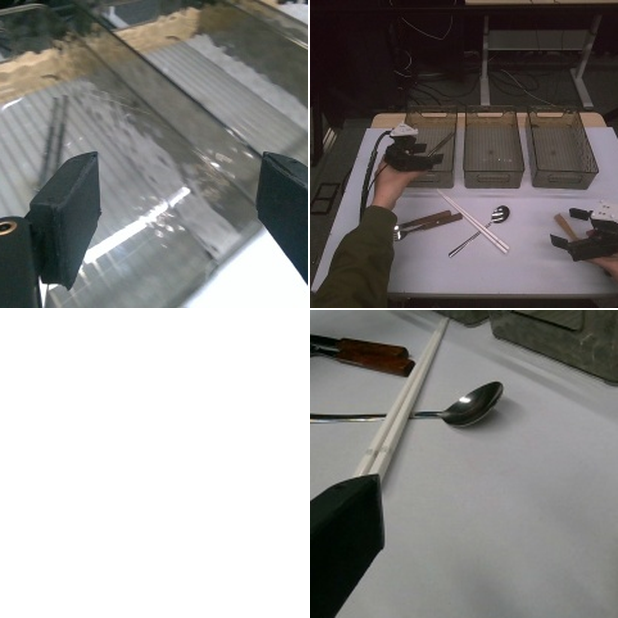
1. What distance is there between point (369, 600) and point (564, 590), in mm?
89 mm
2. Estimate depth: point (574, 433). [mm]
195 mm
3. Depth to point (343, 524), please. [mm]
74 mm
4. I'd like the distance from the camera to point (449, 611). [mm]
141 mm
